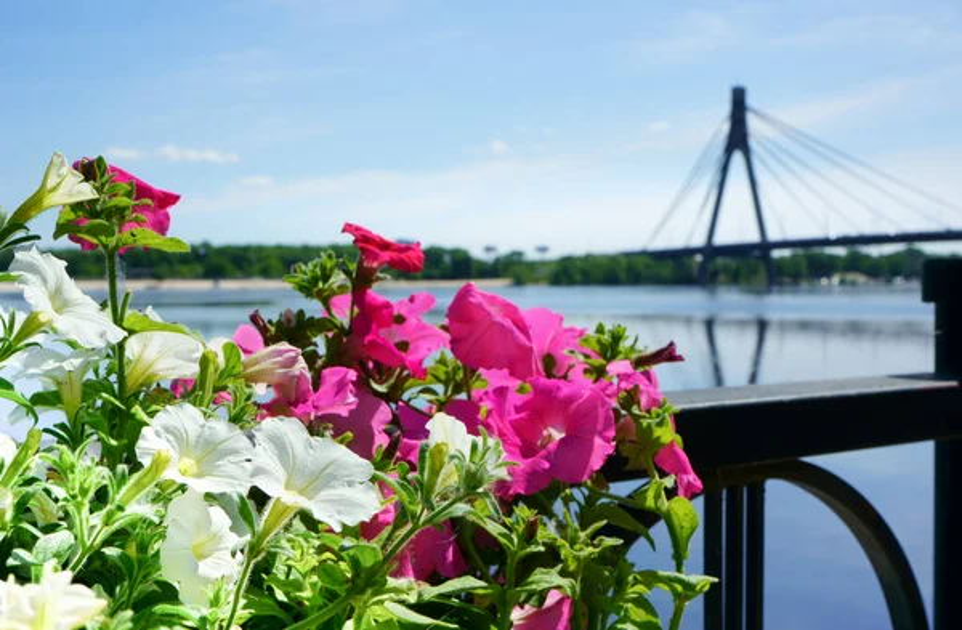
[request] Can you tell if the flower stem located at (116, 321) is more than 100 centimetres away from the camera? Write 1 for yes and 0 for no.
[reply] 0
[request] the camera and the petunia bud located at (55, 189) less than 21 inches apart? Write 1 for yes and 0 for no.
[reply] 0
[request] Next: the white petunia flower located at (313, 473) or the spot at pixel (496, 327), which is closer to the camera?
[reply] white petunia flower located at (313, 473)
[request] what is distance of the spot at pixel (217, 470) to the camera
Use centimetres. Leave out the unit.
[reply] 63.9
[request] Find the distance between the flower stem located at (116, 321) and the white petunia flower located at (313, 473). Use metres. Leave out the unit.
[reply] 0.152
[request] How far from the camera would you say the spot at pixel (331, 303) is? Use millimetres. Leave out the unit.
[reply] 958
